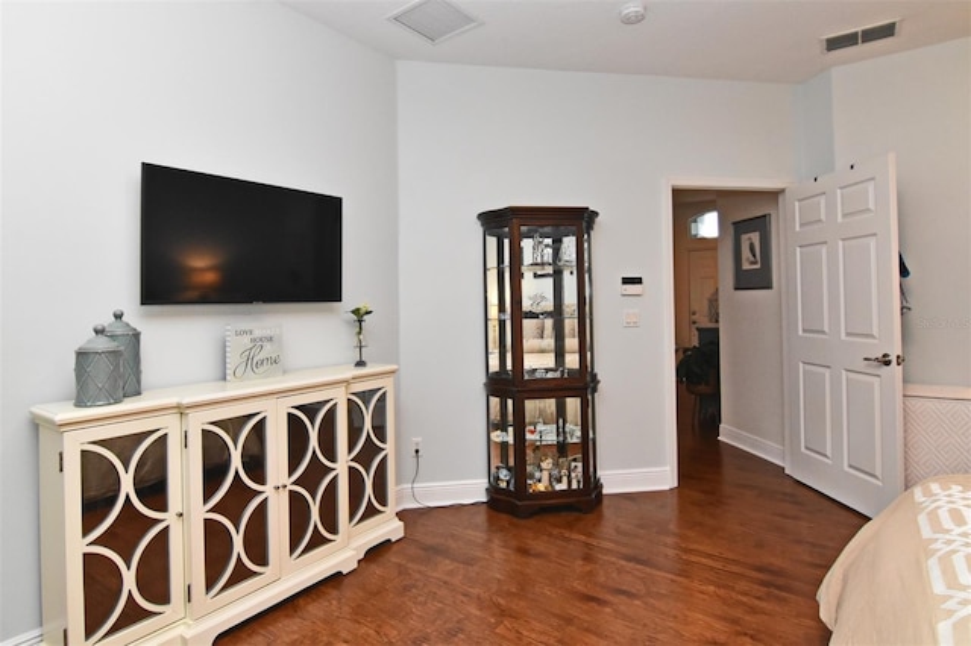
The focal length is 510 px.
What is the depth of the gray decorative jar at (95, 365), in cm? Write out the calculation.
Opposite edges: (99, 324), (98, 406)
True size ≈ 28.3 cm
Apparent size = √((99 - 98)² + (406 - 324)²) = 82 px
Distance from the camera = focal length · true size / apparent size = 510 · 28.3 / 82 = 176.0 cm
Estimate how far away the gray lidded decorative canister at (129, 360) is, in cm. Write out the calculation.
Opposite edges: (115, 310), (140, 395)
True size ≈ 33.8 cm
Apparent size = √((140 - 115)² + (395 - 310)²) = 89 px
Distance from the camera = focal length · true size / apparent size = 510 · 33.8 / 89 = 193.7 cm
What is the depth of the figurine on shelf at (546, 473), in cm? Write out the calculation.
Opposite edges: (546, 456), (546, 491)
True size ≈ 21.3 cm
Apparent size = 491 - 456 = 35 px
Distance from the camera = focal length · true size / apparent size = 510 · 21.3 / 35 = 310.4 cm
